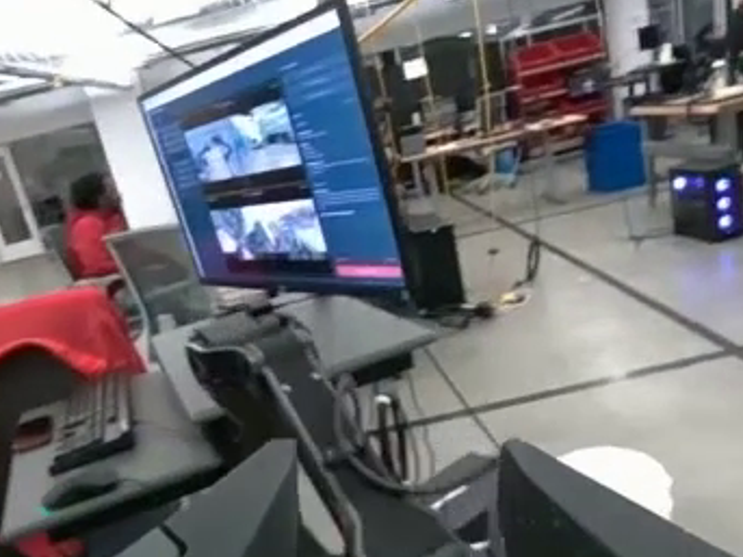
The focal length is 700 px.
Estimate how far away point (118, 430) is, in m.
1.29
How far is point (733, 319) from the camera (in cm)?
347.4
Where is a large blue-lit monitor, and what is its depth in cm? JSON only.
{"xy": [261, 128], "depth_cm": 116.8}
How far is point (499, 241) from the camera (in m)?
5.72
